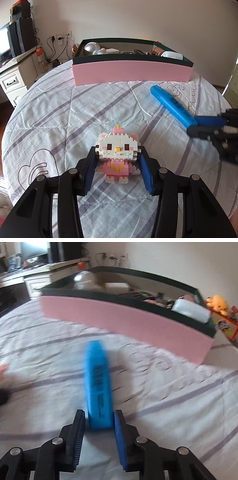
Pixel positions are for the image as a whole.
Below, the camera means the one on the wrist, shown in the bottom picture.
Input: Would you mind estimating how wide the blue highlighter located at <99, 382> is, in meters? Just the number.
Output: 0.024
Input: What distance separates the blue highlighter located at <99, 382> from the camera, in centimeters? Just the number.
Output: 12.9
